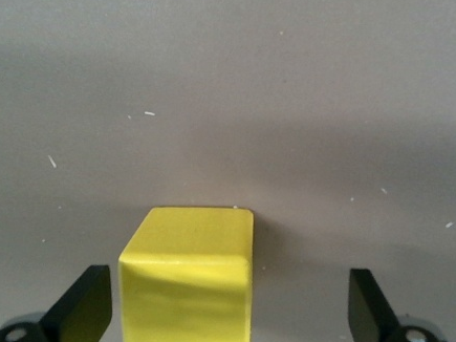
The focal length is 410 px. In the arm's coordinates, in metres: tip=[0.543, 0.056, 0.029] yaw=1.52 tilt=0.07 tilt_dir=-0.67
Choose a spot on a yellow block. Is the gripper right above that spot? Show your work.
Yellow block: pixel (187, 262)
Spot straight below the gripper: (233, 278)
Offset right in the image ≈ -0.016 m
Offset up in the image ≈ 0.013 m
Image right, in the arm's axes = (cos(yaw), sin(yaw)) = (cos(1.52), sin(1.52)) = (0.051, 0.999)
Image up, in the arm's axes = (-sin(yaw), cos(yaw)) = (-0.999, 0.051)
Move = offset right × image right + offset up × image up = -0.016 × (0.051, 0.999) + 0.013 × (-0.999, 0.051) = (-0.014, -0.015) m
New position = tip + move = (0.543, 0.056) + (-0.014, -0.015) = (0.529, 0.041) m
Distance to move = √((-0.014)² + (-0.015)²) = 0.021 m
Lined up (within 0.02 m)? 0.021 ≥ 0.02, so no
